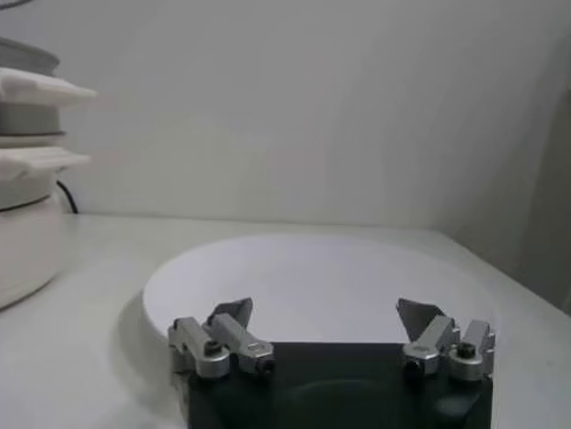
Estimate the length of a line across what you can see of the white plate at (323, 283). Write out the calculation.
Physical size ~ 31.5 cm
Edge pixels: (146, 285), (485, 290)
Apparent size = sqrt((485 - 146)**2 + (290 - 285)**2) = 339 px
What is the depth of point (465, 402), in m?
0.129
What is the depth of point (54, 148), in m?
0.347
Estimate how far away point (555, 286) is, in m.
0.782
